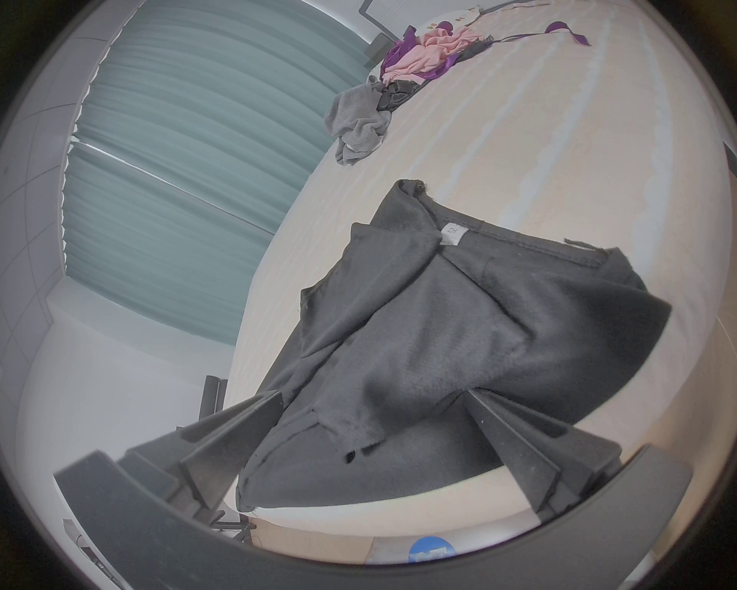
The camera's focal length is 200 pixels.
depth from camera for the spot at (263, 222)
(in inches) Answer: 59 inches.
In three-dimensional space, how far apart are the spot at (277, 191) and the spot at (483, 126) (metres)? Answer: 1.62 metres.
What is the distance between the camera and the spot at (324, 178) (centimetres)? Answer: 64 centimetres.
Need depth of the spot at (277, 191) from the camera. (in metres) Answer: 1.38 metres.
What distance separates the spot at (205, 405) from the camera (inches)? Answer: 60 inches.
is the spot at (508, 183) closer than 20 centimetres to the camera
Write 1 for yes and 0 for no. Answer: 1
